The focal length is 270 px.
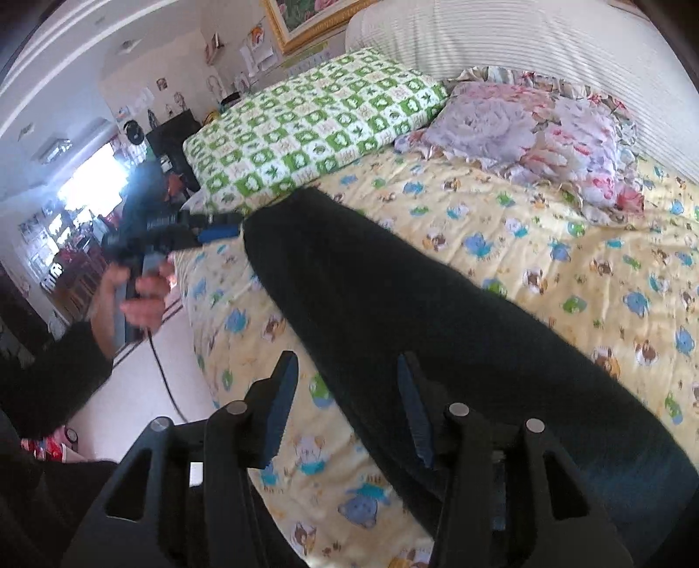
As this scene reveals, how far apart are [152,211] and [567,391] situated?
0.388m

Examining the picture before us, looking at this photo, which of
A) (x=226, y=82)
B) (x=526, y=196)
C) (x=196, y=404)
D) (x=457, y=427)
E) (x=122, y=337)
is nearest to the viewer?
(x=457, y=427)

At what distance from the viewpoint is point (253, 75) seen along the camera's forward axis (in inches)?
58.59

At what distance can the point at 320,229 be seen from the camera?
0.917 feet

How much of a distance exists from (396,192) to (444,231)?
0.399 feet

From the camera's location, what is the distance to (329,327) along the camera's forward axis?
21.1 cm

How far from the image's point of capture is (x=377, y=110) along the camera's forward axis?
465 millimetres

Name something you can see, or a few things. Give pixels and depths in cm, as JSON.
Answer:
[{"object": "floor", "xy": [144, 385], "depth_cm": 128.4}]

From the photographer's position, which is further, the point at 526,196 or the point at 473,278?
the point at 526,196

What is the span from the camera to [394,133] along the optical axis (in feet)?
1.583

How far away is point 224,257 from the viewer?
1.257 feet

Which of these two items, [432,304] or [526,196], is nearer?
[432,304]

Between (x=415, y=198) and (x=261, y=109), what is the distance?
414 mm

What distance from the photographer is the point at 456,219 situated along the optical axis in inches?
11.75

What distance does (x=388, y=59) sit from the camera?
1.598 ft

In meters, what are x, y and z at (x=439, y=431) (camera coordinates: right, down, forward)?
(0.028, 0.043, 0.069)

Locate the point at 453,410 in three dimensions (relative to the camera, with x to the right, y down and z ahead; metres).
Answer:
(0.033, 0.038, 0.074)

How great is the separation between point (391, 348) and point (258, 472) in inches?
6.37
